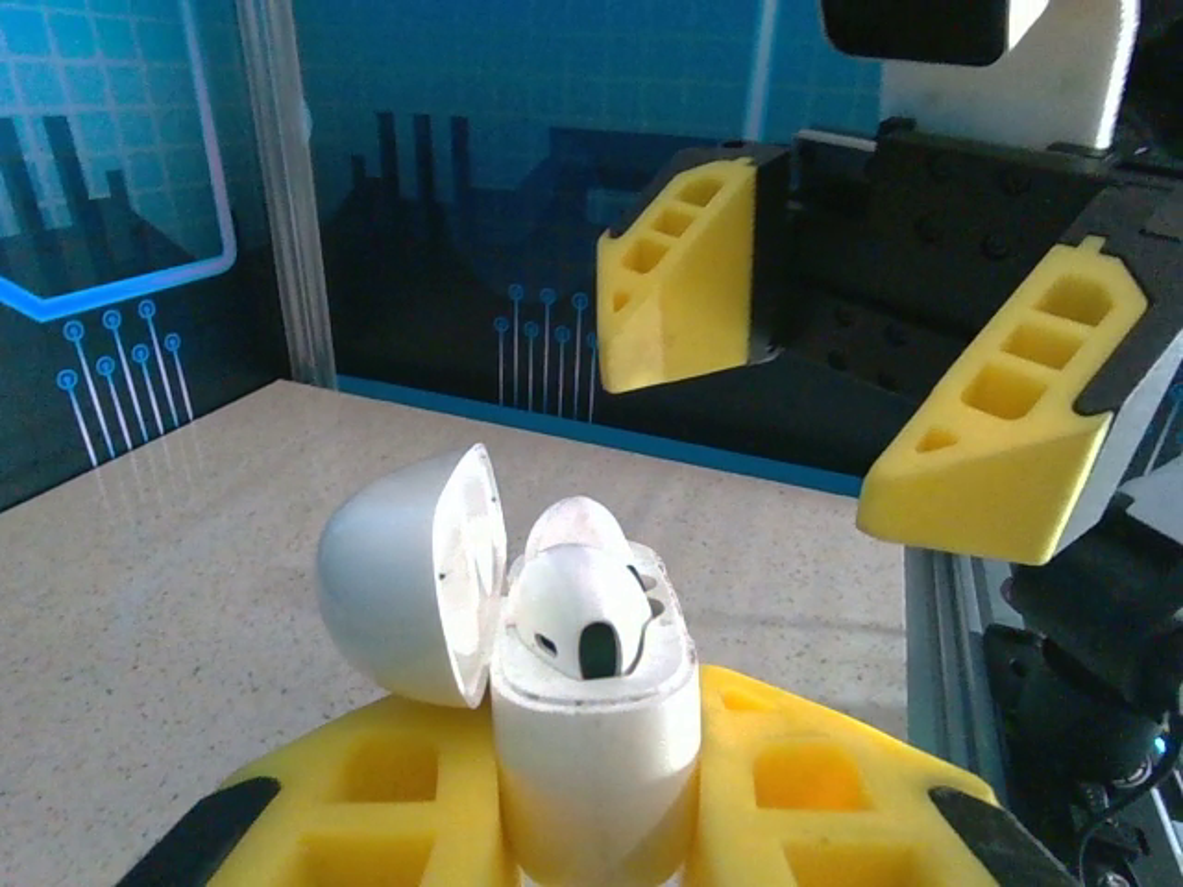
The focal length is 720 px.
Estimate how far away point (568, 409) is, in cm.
80.9
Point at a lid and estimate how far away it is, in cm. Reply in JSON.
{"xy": [413, 553], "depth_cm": 6.5}
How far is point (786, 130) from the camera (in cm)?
62.0
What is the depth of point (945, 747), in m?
0.428
